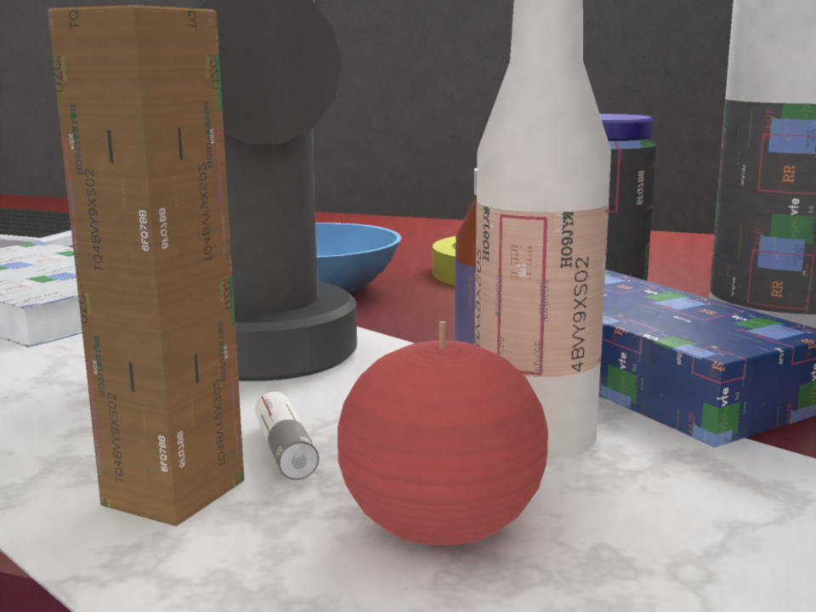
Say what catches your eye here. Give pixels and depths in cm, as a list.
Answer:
- battery (286, 436): 40.9 cm

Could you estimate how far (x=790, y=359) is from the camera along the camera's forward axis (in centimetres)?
45.0

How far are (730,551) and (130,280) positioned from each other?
0.811 feet

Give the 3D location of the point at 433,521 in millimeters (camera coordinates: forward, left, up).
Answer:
(323, -9, -75)

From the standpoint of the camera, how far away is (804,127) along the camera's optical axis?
0.490 m

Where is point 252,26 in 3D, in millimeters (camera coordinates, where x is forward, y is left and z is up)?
(483, 82, 146)

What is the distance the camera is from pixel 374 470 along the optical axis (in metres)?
0.324

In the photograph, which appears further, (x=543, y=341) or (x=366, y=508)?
(x=543, y=341)

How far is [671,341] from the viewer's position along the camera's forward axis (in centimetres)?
46.0

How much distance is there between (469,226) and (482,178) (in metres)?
0.081

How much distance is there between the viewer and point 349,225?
777mm

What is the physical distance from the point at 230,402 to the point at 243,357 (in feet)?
0.439

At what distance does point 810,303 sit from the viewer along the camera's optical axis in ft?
1.681

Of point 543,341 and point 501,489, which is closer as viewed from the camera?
point 501,489

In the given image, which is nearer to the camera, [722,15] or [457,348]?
[457,348]

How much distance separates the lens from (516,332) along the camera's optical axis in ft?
1.356

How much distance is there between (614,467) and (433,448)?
134mm

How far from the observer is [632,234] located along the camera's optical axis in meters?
0.679
